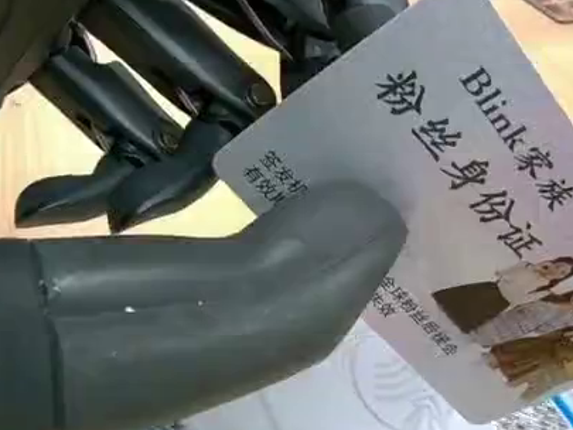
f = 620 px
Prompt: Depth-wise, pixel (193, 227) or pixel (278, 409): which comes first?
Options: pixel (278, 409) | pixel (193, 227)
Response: pixel (278, 409)

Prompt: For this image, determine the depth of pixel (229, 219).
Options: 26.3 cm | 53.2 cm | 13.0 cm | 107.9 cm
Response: 26.3 cm

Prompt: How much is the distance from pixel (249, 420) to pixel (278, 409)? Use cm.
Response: 0.8 cm

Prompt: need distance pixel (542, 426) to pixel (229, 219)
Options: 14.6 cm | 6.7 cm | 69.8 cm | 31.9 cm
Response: 14.6 cm

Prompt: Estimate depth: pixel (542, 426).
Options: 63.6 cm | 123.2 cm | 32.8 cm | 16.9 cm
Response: 16.9 cm

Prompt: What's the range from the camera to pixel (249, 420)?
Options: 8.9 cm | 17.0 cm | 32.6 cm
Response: 17.0 cm

